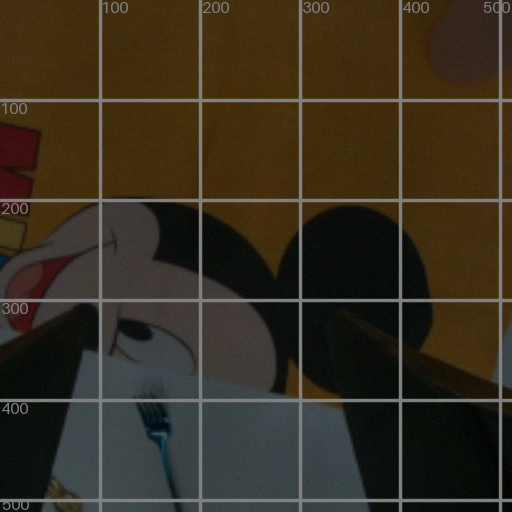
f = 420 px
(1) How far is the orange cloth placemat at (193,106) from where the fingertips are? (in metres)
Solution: about 0.25 m
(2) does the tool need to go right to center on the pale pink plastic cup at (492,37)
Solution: yes
